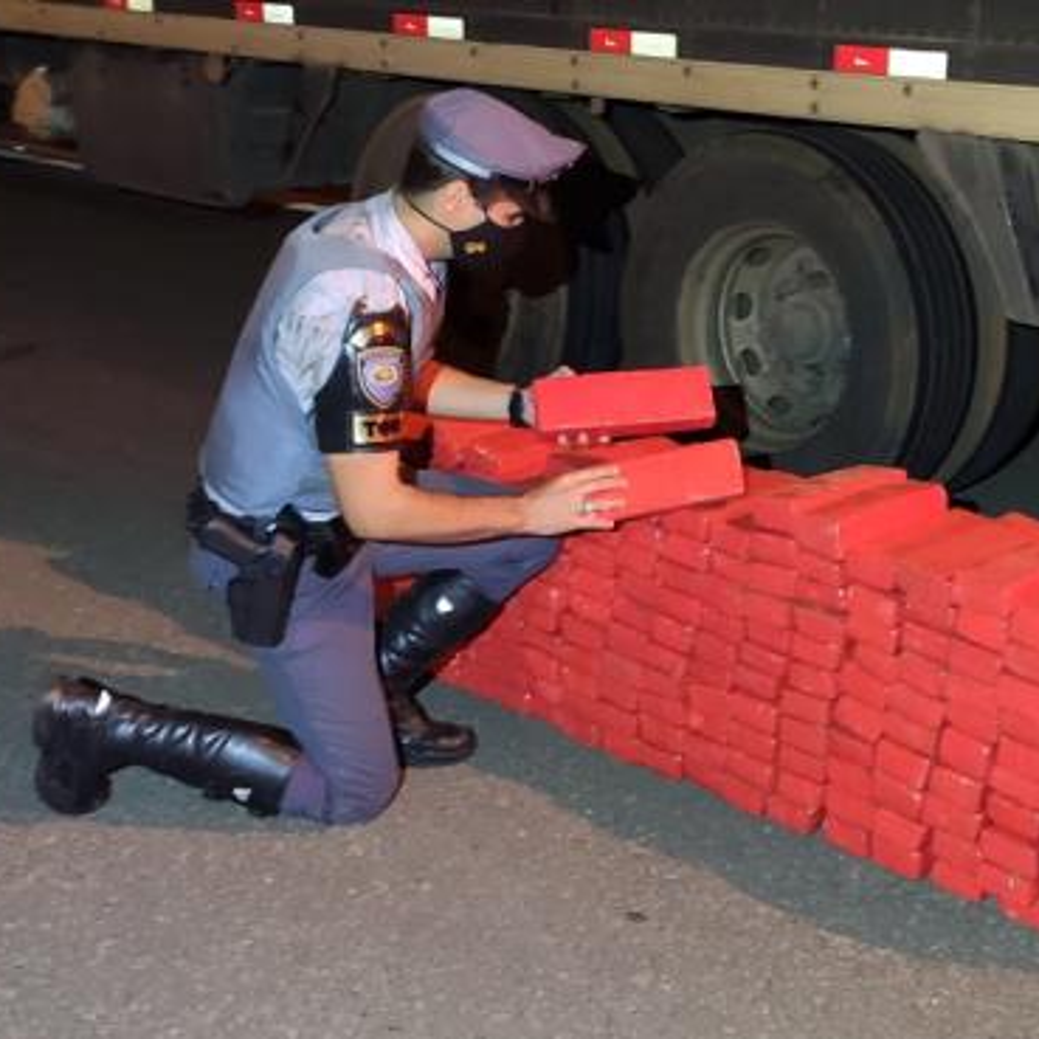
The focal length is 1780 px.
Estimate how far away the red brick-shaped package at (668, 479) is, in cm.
388.7
